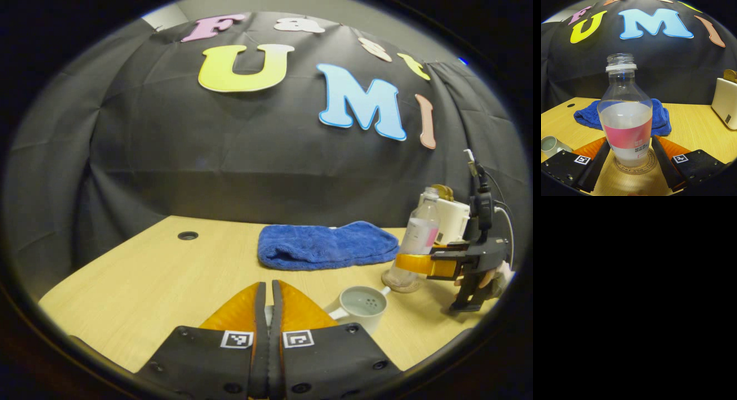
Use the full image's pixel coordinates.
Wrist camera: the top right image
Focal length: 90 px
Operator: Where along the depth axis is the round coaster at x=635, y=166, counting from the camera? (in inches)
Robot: 4.1 inches
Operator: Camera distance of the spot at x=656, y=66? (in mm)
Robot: 352 millimetres
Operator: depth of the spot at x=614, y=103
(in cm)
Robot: 7.4 centimetres
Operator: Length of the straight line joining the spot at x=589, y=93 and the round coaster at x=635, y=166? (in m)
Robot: 0.546 metres
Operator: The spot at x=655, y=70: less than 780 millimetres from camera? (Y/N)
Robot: Y
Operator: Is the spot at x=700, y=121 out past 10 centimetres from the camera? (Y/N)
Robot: Y
